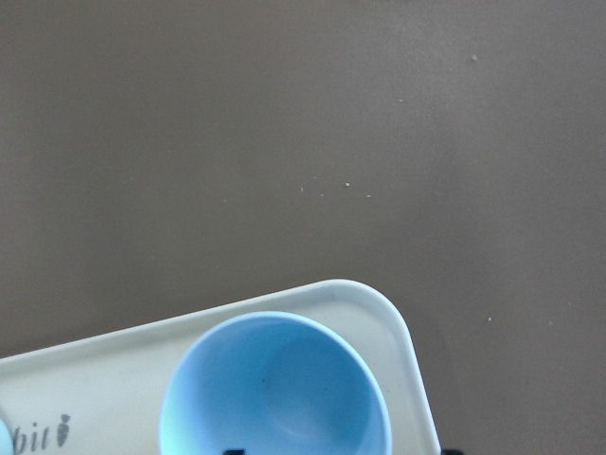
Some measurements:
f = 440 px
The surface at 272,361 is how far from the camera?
About 22.4cm from the camera.

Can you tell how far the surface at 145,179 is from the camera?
That's 25.7cm.

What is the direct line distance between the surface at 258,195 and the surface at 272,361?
Straight line: 8.9cm.

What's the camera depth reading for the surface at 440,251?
Around 22.3cm.

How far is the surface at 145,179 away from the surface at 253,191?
Straight line: 6.6cm.

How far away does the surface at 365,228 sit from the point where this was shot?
23.1cm or so.

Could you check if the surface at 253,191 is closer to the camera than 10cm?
no

